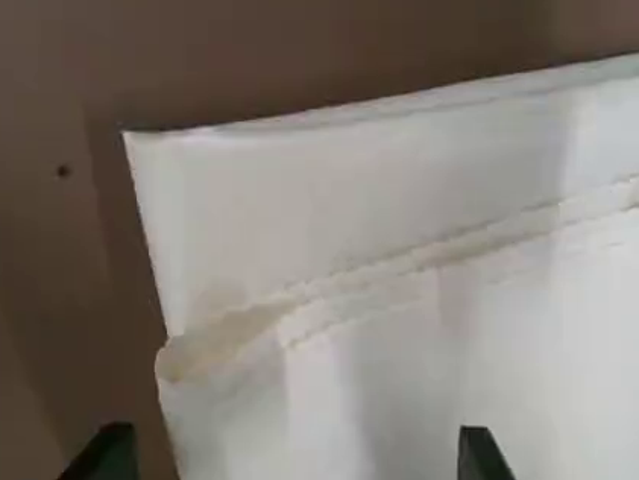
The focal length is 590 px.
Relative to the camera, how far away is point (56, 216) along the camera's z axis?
0.17 m

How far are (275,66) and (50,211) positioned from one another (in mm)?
77

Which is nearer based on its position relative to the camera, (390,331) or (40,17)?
(40,17)

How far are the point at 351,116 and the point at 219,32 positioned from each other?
0.04 m

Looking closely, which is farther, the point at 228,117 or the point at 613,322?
the point at 613,322

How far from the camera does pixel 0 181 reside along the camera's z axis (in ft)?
0.53

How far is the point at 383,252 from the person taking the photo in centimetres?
19.3

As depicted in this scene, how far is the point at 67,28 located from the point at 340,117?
79 mm

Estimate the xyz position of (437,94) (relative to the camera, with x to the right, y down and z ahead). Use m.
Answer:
(0.038, -0.046, 0.188)

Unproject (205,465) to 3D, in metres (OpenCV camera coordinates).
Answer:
(-0.037, 0.073, 0.191)

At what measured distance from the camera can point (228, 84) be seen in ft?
0.56

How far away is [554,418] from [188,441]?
0.14 metres

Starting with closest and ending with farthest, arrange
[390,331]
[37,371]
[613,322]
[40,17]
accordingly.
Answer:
[40,17] < [37,371] < [390,331] < [613,322]

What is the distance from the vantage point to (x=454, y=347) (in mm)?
208

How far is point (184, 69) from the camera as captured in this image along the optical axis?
0.17 m

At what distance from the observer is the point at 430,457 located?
0.22 m

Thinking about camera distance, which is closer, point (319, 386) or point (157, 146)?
point (157, 146)

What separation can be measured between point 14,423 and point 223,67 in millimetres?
123

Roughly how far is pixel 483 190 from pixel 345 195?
4.9 cm

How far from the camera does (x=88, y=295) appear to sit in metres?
0.17

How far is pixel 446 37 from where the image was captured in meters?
0.19

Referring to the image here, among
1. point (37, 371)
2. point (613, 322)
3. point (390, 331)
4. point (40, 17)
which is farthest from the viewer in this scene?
point (613, 322)

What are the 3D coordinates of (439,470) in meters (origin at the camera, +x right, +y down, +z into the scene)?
(0.045, 0.086, 0.218)
